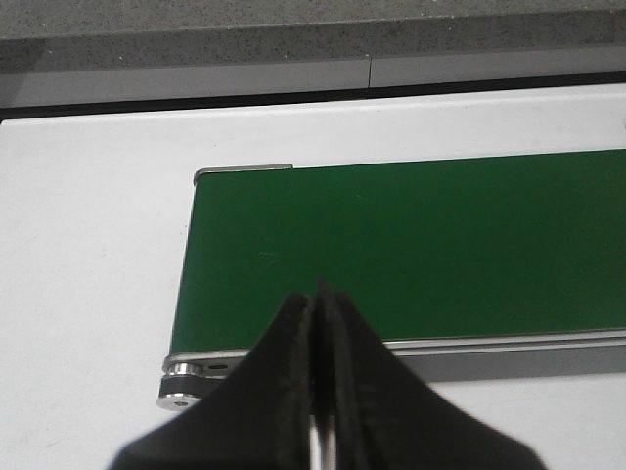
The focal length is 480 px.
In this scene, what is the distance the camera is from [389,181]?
0.372m

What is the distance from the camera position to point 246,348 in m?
0.292

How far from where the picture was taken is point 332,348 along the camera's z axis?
86 millimetres

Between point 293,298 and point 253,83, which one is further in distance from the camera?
point 253,83

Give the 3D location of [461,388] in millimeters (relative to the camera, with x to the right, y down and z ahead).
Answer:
(103, 121, 341)

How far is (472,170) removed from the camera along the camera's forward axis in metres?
0.376

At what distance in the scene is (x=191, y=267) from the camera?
329 millimetres

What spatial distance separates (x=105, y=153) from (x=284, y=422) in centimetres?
49.4

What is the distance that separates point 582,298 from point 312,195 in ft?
0.630

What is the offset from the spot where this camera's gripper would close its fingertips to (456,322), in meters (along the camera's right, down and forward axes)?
(0.088, 0.033, 0.181)

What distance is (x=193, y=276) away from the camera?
0.324m

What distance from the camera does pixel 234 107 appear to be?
1.773 feet

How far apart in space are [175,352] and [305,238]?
113mm

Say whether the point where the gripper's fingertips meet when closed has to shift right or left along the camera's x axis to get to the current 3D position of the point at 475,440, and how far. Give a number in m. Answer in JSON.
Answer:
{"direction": "right", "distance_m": 0.019}

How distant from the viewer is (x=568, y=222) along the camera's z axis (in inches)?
13.47

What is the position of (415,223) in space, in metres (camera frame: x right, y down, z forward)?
(0.073, 0.006, 0.346)

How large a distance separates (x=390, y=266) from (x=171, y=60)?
32.1 cm

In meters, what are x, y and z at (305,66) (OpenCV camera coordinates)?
(-0.009, -0.157, 0.508)

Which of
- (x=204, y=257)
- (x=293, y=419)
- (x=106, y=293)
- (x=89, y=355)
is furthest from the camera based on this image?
(x=106, y=293)

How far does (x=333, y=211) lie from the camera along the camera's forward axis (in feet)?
1.169

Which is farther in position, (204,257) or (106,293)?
(106,293)

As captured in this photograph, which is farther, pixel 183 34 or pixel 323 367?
pixel 183 34

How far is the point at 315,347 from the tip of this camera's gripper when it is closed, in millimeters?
18

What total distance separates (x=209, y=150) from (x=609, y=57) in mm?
436

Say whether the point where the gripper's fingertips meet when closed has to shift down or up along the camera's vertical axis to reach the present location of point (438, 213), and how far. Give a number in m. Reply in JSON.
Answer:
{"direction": "up", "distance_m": 0.034}

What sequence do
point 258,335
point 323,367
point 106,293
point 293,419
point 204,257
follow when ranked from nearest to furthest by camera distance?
point 293,419, point 323,367, point 258,335, point 204,257, point 106,293

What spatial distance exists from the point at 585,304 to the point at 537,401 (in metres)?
0.080
